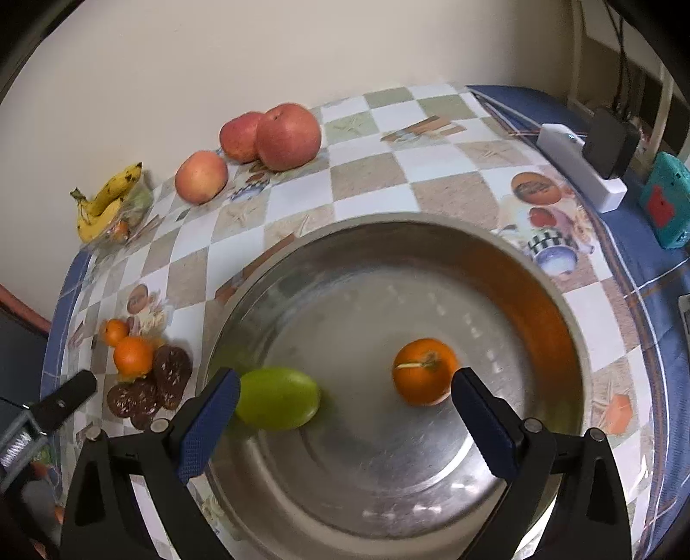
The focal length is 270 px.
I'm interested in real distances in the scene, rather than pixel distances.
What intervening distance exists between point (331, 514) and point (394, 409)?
0.082 metres

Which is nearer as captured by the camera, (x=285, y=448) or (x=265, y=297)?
(x=285, y=448)

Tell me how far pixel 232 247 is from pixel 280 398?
163 millimetres

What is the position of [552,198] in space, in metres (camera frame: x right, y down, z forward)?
(0.182, -0.086, 0.165)

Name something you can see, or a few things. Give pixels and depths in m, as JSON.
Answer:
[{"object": "green fruit", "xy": [278, 399], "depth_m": 0.136}]

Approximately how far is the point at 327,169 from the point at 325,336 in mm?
178

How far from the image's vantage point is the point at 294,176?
0.876 feet

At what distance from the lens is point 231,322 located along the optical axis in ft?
0.559

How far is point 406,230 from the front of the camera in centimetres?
16.7

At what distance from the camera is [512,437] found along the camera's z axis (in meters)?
0.058

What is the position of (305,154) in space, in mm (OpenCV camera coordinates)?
(-42, -155, 257)

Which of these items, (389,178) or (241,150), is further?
(241,150)

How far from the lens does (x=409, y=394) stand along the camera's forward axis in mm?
127

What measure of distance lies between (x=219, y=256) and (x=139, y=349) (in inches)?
4.69

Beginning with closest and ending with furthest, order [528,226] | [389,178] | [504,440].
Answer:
[504,440]
[528,226]
[389,178]

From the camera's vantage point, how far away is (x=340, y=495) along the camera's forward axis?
13.0 cm

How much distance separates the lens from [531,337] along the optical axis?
5.16 inches

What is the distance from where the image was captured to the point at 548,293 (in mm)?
118
